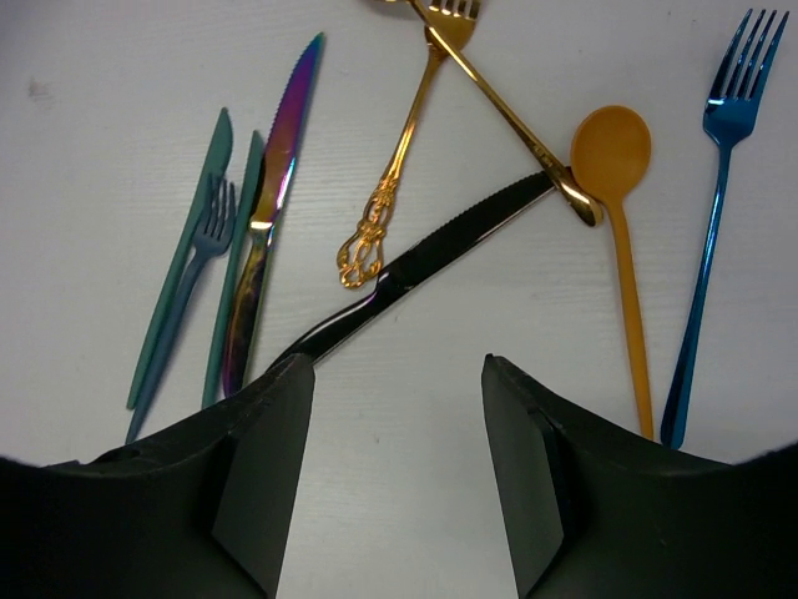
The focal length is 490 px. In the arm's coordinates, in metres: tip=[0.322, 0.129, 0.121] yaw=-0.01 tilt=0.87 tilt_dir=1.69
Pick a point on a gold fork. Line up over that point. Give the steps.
Gold fork: pixel (378, 206)
Where the gripper would land: (433, 337)
Gap right in the image ≈ -0.030 m
Gap up in the image ≈ 0.073 m
Image right, in the arm's axes = (cos(yaw), sin(yaw)) = (cos(-0.01), sin(-0.01)) = (1.000, -0.010)
Image up, in the arm's axes = (-sin(yaw), cos(yaw)) = (0.010, 1.000)
Move = gap right × image right + gap up × image up = -0.030 × (1.000, -0.010) + 0.073 × (0.010, 1.000) = (-0.029, 0.073) m
Goal = tip + move = (0.322, 0.129) + (-0.029, 0.073) = (0.293, 0.202) m
Distance to move = √((-0.029)² + 0.073²) = 0.079 m
Lined up before the move (within 0.02 m)? 0.079 ≥ 0.02, so no
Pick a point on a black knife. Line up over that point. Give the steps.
Black knife: pixel (486, 217)
Where the gripper would land: (433, 337)
Gap right in the image ≈ 0.029 m
Gap up in the image ≈ 0.063 m
Image right, in the arm's axes = (cos(yaw), sin(yaw)) = (cos(-0.01), sin(-0.01)) = (1.000, -0.010)
Image up, in the arm's axes = (-sin(yaw), cos(yaw)) = (0.010, 1.000)
Move = gap right × image right + gap up × image up = 0.029 × (1.000, -0.010) + 0.063 × (0.010, 1.000) = (0.030, 0.063) m
Goal = tip + move = (0.322, 0.129) + (0.030, 0.063) = (0.352, 0.192) m
Distance to move = √(0.030² + 0.063²) = 0.070 m
Lined up before the move (within 0.02 m)? 0.070 ≥ 0.02, so no
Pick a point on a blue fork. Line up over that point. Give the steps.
Blue fork: pixel (732, 105)
Where the gripper would land: (433, 337)
Gap right in the image ≈ 0.149 m
Gap up in the image ≈ 0.114 m
Image right, in the arm's axes = (cos(yaw), sin(yaw)) = (cos(-0.01), sin(-0.01)) = (1.000, -0.010)
Image up, in the arm's axes = (-sin(yaw), cos(yaw)) = (0.010, 1.000)
Move = gap right × image right + gap up × image up = 0.149 × (1.000, -0.010) + 0.114 × (0.010, 1.000) = (0.150, 0.113) m
Goal = tip + move = (0.322, 0.129) + (0.150, 0.113) = (0.472, 0.242) m
Distance to move = √(0.150² + 0.113²) = 0.188 m
Lined up before the move (within 0.02 m)? 0.188 ≥ 0.02, so no
